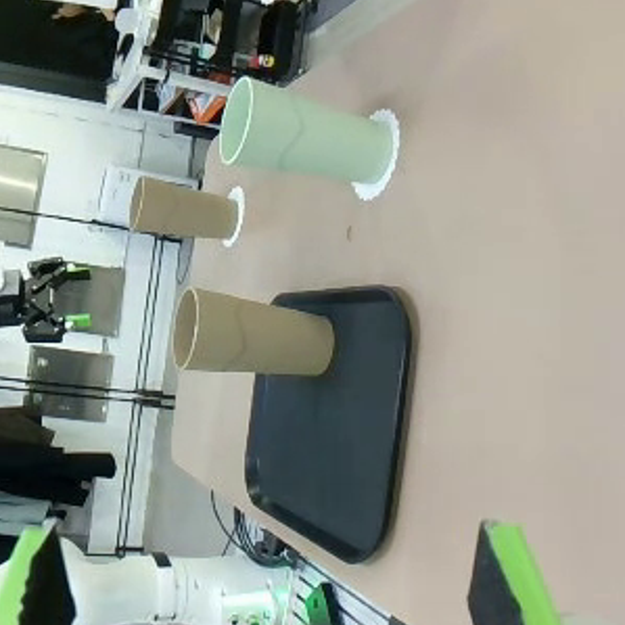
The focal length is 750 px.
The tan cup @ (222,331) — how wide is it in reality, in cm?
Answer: Approximately 7.1 centimetres.
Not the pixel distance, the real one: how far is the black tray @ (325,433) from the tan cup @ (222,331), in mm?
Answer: Approximately 161 millimetres.
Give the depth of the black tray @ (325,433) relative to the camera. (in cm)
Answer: Approximately 78.9 centimetres.
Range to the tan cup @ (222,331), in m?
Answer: Approximately 0.741 metres.
